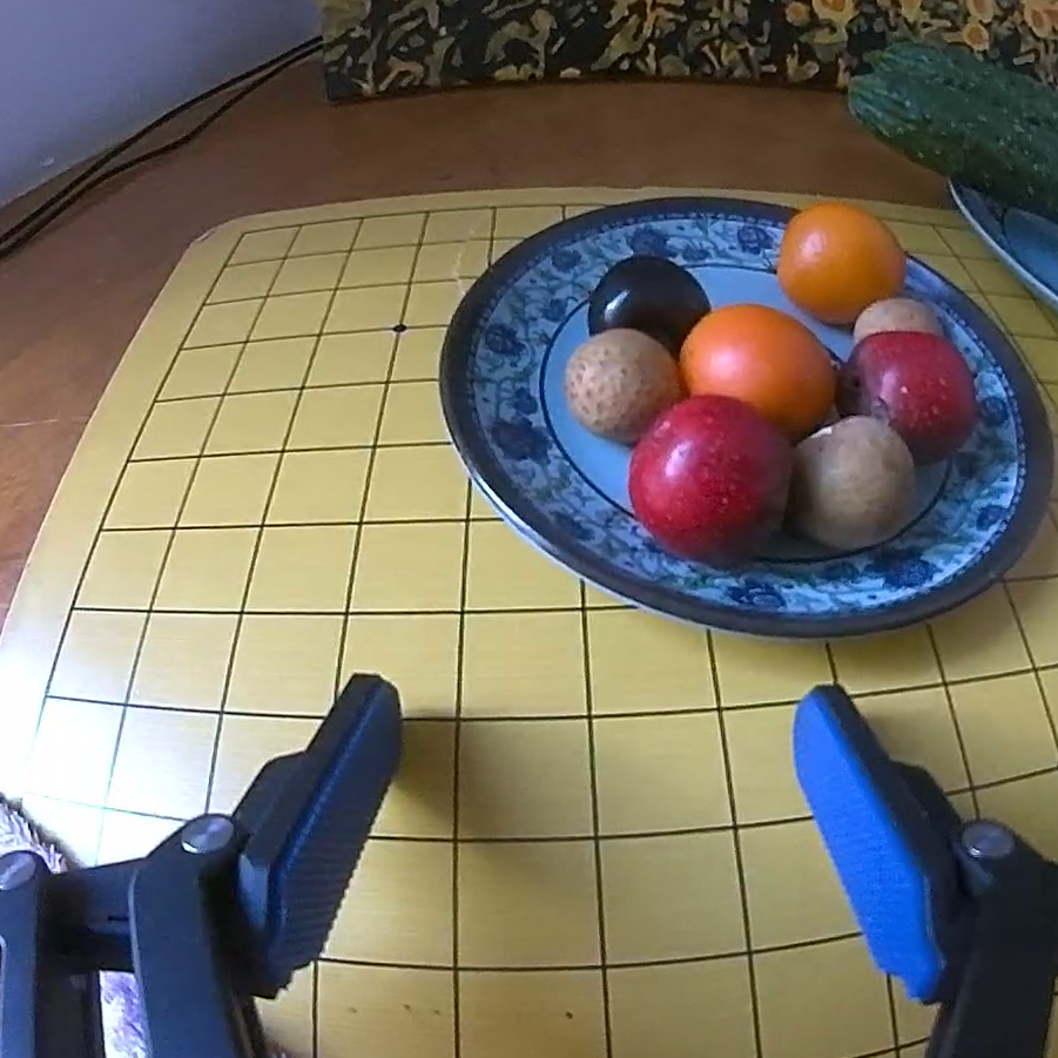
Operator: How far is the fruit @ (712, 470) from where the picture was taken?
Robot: ~11.9 centimeters
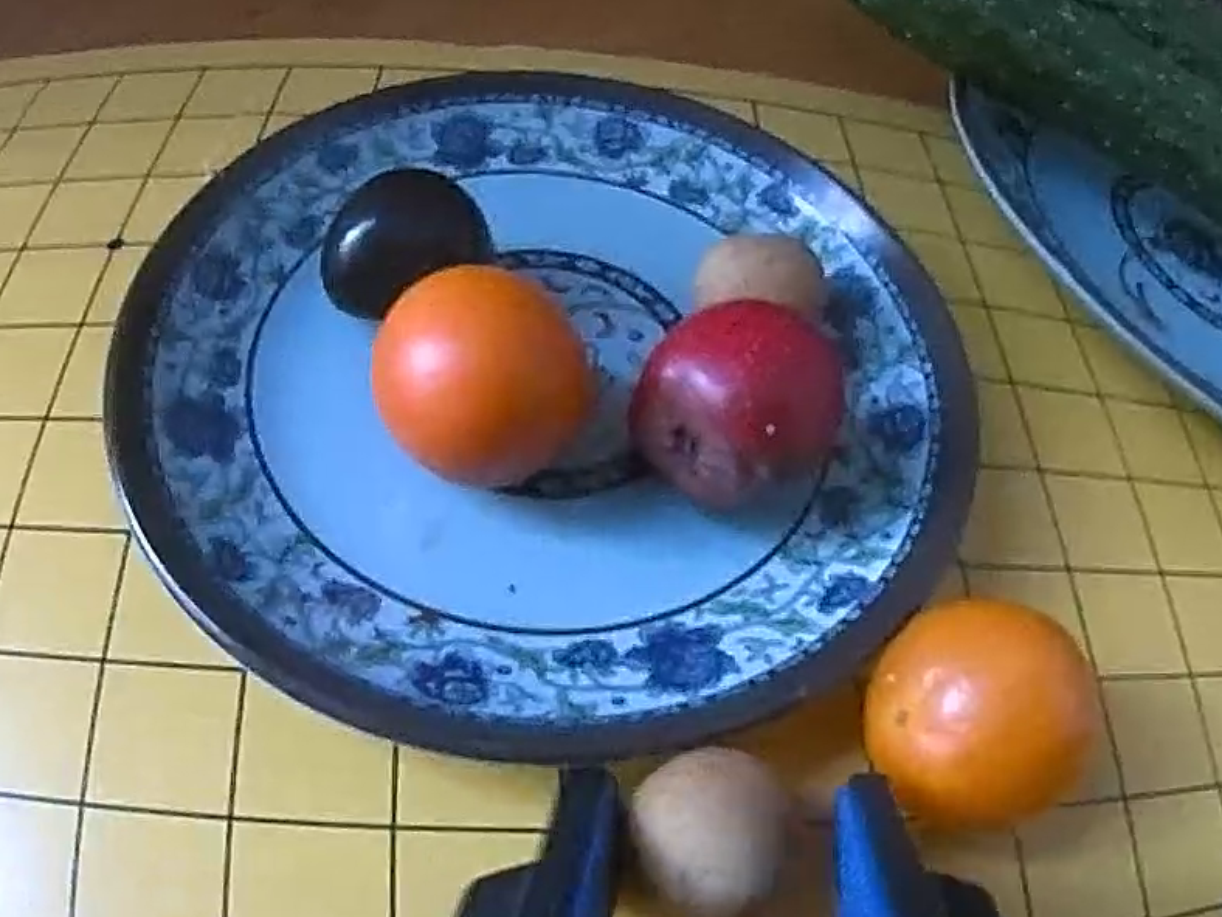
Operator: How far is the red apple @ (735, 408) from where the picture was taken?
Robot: ~13.1 centimeters
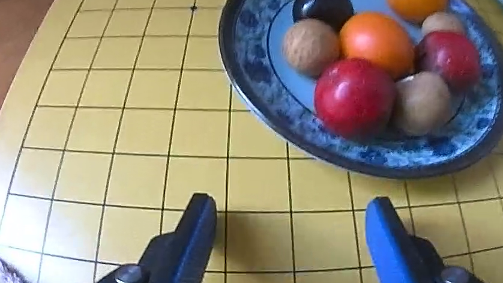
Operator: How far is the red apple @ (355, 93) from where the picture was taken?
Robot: ~12.6 centimeters
